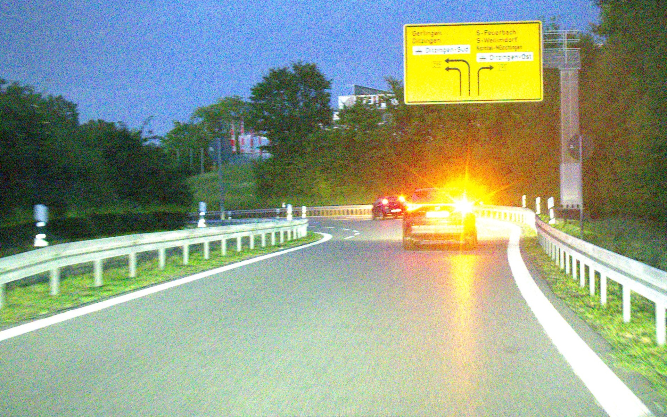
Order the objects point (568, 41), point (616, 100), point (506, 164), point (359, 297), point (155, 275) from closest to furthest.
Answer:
point (359, 297)
point (155, 275)
point (616, 100)
point (568, 41)
point (506, 164)

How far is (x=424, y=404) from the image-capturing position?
27.0 ft

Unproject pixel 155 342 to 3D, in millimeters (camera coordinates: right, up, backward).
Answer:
(-1712, -1335, -11560)

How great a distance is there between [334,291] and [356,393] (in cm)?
874

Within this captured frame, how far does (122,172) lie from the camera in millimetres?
36703

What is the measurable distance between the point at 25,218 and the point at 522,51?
3032 centimetres

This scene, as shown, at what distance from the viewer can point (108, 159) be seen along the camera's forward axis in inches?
1282

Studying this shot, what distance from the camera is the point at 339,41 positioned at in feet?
172

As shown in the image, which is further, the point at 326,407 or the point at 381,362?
the point at 381,362

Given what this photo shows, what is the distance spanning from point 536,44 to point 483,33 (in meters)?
2.36

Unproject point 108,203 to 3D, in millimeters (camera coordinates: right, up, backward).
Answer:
(-6177, 23, -32972)

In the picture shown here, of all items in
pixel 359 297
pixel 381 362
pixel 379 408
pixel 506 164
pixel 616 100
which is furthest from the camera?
pixel 506 164

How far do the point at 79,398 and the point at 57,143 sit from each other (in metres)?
26.0

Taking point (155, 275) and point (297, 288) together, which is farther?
point (155, 275)

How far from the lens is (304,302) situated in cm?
1554

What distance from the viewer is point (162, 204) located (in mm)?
37810

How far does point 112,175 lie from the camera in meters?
33.2

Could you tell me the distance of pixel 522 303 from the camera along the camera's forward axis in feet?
50.2

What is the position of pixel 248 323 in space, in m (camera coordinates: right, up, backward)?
(-0.91, -1.30, -13.11)

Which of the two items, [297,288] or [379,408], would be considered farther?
[297,288]

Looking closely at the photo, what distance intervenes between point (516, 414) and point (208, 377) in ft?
8.65

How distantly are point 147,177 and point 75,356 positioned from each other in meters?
27.8

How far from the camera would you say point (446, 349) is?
11112 mm
